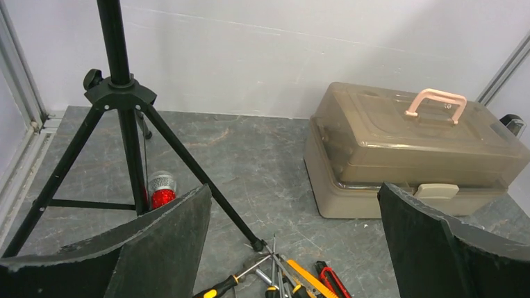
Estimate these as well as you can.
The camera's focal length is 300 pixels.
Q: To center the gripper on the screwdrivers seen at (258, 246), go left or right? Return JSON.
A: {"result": "left"}
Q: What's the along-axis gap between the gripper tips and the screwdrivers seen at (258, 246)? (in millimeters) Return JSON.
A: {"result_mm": 121}
